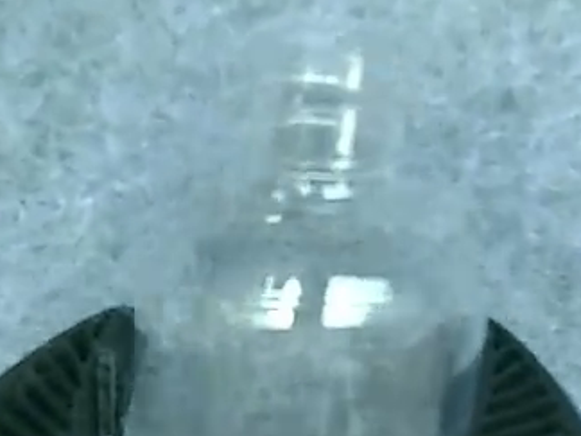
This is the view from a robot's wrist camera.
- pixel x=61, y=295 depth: 11.8 centimeters
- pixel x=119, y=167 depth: 11.0 centimeters
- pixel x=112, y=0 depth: 10.1 centimeters
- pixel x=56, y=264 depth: 11.6 centimeters
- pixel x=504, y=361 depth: 11.3 centimeters
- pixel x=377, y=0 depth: 10.3 centimeters
